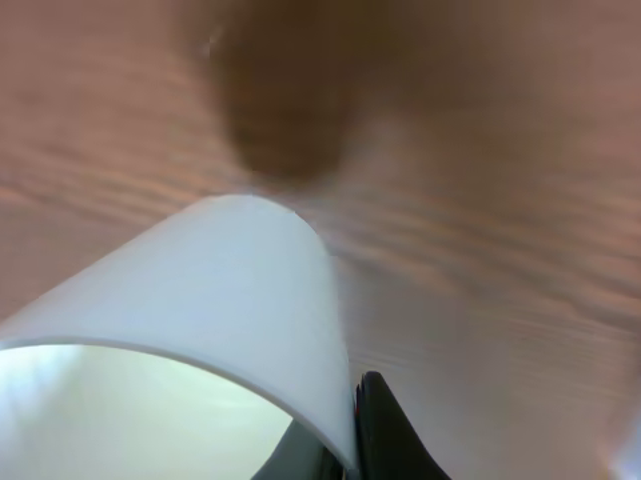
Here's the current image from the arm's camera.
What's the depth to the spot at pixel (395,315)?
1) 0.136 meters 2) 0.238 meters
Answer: 2)
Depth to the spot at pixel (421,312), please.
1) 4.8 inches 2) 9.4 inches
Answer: 2)
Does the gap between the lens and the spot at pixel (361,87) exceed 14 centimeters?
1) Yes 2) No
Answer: 1)
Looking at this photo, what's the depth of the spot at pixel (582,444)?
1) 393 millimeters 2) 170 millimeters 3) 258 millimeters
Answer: 3)
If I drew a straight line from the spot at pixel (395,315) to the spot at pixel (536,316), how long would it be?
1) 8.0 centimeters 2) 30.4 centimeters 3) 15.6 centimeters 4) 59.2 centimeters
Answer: 1)
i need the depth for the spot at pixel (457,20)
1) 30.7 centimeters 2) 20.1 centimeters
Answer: 2)
